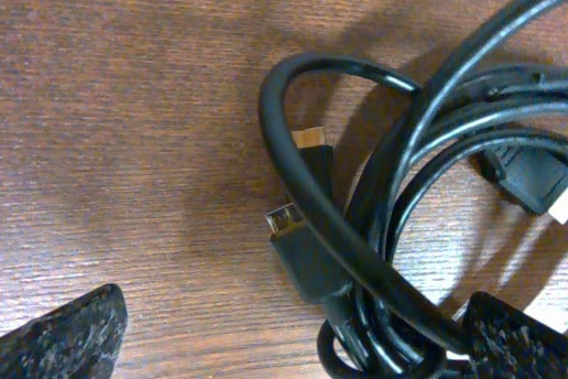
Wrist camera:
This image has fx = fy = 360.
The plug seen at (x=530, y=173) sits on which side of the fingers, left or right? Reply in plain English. Relative to the end effector, the plug seen at (x=530, y=173) falls on the right.
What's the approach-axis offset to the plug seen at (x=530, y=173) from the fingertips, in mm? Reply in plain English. Ignoring sideways offset, the plug seen at (x=530, y=173) is ahead of the fingertips along the gripper's pointing direction by 41 mm.
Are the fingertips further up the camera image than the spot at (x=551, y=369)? Yes.
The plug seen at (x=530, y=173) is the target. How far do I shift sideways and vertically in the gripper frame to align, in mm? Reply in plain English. Aligning the claw with the plug seen at (x=530, y=173) in the end effector's frame takes 79 mm right and 21 mm up.
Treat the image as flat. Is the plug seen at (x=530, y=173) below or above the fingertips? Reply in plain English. In the image, the plug seen at (x=530, y=173) is above the fingertips.
